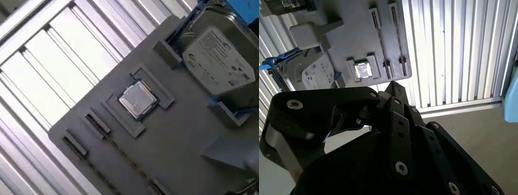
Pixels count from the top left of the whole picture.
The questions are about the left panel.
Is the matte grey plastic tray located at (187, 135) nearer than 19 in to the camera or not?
yes

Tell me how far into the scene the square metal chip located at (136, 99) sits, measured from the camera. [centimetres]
Roughly 36.1 cm.

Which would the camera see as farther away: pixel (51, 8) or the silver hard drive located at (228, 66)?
It would be pixel (51, 8).

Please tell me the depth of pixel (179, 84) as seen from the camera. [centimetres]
Approximately 37.8 cm.

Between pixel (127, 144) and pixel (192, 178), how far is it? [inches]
I get 3.4 in.

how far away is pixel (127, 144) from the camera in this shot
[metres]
Around 0.366 m.

